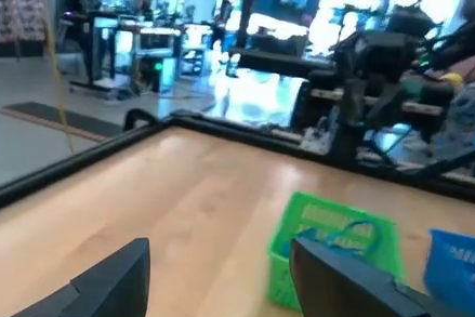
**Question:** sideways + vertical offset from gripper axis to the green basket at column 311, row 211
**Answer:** The alignment correction needed for the green basket at column 311, row 211 in the end effector's frame is 0.134 meters to the right and 0.100 meters down.

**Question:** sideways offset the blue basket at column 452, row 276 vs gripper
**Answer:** Lining my fingers up with the blue basket at column 452, row 276 takes a sideways move of 0.233 meters to the right.

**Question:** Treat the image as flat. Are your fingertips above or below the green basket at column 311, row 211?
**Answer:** The fingertips appear below the green basket at column 311, row 211 in the image.

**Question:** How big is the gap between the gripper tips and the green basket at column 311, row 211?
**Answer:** From the end effector fingertips to the green basket at column 311, row 211 it is 0.331 meters.

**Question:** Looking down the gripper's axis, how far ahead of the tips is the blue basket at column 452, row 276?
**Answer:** The fingertips would draw level with the blue basket at column 452, row 276 after a forward move of 0.181 meters.

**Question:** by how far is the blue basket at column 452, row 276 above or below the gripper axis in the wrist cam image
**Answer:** In the gripper's frame, the blue basket at column 452, row 276 sits relative to its pointing line, up or down, at 0.122 meters down.

